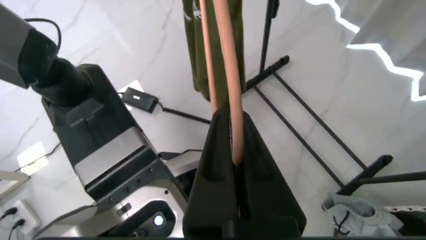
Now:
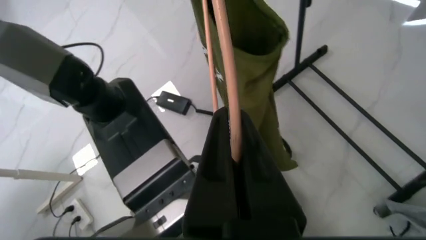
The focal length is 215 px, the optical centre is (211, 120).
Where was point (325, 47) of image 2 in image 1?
[287, 57]
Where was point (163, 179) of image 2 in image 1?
[129, 166]
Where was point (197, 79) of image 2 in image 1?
[165, 78]
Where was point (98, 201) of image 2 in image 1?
[47, 202]
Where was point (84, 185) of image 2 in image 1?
[31, 185]
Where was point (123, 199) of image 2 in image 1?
[85, 186]
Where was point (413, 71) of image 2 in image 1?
[356, 85]
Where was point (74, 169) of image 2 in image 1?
[19, 168]
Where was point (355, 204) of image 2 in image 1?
[307, 201]
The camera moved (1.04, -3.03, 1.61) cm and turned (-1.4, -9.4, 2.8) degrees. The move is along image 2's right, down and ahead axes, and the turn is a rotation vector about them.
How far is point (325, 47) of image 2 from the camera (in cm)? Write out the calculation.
Match in image 1: (287, 57)
Lens distortion: small
Without the rotation = (287, 57) rotated by (1.4, 9.4, -2.8) degrees = (327, 41)
Parallax in y = 41 - 47 = -6 px, too small to triangulate
Depth by eye ≈ 112.5 cm
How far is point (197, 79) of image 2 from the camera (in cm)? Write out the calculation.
Match in image 1: (165, 78)
Lens distortion: small
Without the rotation = (165, 78) rotated by (1.4, 9.4, -2.8) degrees = (199, 75)
Parallax in y = 75 - 79 = -4 px, too small to triangulate
Depth by eye ≈ 135.1 cm
